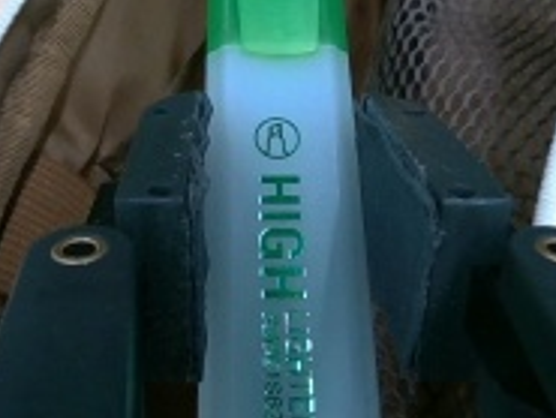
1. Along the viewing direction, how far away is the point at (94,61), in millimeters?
That's 122 millimeters.
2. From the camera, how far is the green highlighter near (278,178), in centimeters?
8.8 centimeters from the camera.
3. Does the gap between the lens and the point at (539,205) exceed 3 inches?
yes
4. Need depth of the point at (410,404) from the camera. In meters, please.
About 0.110 meters.
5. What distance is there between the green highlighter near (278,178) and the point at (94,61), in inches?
Looks like 2.1 inches.
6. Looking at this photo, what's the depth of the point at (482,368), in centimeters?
Close to 8.0 centimeters.
